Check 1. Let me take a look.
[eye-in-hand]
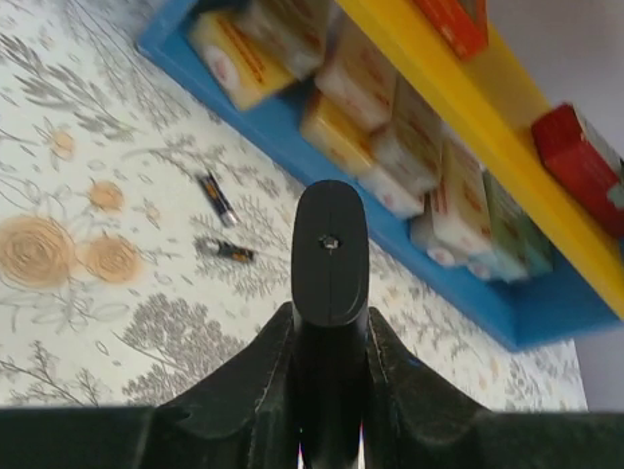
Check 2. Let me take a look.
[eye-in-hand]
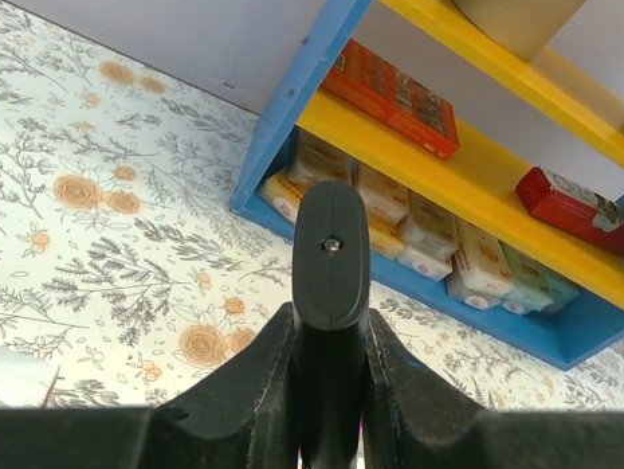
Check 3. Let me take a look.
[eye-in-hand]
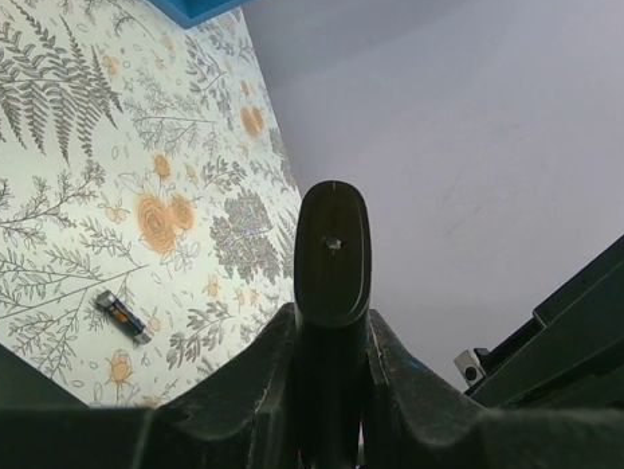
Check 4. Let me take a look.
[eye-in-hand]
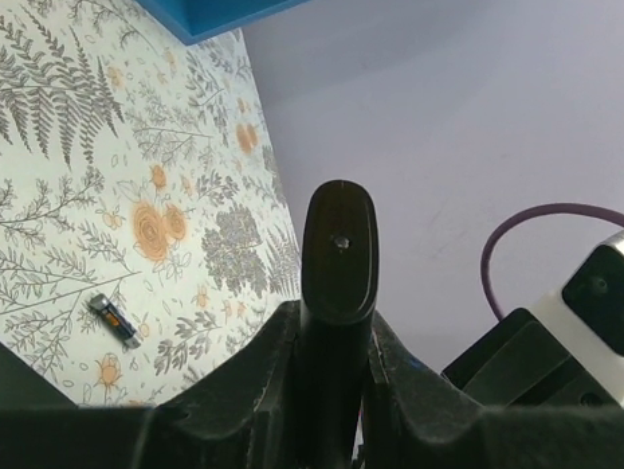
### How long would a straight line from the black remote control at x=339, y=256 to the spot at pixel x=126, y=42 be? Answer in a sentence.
A straight line from the black remote control at x=339, y=256 to the spot at pixel x=126, y=42 would be 40.8 centimetres long.

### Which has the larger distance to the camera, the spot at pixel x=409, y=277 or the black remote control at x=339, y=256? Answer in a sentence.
Between the black remote control at x=339, y=256 and the spot at pixel x=409, y=277, the one that lies farther from the camera is the spot at pixel x=409, y=277.

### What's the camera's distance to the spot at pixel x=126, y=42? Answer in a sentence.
The depth of the spot at pixel x=126, y=42 is 43.8 centimetres.

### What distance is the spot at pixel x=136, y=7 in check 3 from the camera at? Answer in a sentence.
The camera is separated from the spot at pixel x=136, y=7 in check 3 by 45.9 centimetres.

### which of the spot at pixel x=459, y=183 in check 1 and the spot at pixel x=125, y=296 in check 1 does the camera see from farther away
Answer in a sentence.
In terms of distance to the camera, between the spot at pixel x=459, y=183 in check 1 and the spot at pixel x=125, y=296 in check 1 the larger belongs to the spot at pixel x=459, y=183 in check 1.

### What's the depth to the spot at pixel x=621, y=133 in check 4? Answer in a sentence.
The distance from the camera to the spot at pixel x=621, y=133 in check 4 is 68.5 centimetres.

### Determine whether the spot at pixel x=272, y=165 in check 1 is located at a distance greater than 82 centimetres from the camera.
nope

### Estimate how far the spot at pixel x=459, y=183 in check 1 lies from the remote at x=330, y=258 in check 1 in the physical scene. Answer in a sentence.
A string stretched from the remote at x=330, y=258 in check 1 to the spot at pixel x=459, y=183 in check 1 would measure 43.9 centimetres.

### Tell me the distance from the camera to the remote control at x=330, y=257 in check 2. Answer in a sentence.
Looking through the camera, the remote control at x=330, y=257 in check 2 is about 9.4 centimetres away.

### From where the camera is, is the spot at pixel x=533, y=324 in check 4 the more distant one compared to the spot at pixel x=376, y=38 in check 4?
nope

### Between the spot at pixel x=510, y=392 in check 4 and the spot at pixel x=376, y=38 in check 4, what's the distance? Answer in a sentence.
The straight-line distance between the spot at pixel x=510, y=392 in check 4 and the spot at pixel x=376, y=38 in check 4 is 65.9 centimetres.

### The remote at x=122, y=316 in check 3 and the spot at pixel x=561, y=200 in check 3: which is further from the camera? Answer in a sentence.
Comparing the spot at pixel x=561, y=200 in check 3 and the remote at x=122, y=316 in check 3, the more distant object is the spot at pixel x=561, y=200 in check 3.

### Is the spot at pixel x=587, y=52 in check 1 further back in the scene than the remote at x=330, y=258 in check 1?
yep

